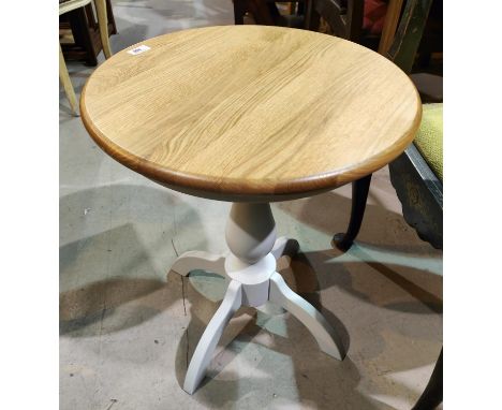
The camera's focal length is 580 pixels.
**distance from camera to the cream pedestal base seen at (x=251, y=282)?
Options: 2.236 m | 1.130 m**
1.130 m

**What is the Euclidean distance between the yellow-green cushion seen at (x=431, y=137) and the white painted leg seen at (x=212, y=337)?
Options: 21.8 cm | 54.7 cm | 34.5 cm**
54.7 cm

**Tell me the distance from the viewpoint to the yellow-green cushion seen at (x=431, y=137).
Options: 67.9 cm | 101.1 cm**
101.1 cm

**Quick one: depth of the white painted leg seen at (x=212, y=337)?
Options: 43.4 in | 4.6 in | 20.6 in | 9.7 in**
43.4 in

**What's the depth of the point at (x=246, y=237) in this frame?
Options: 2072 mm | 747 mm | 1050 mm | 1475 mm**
1050 mm

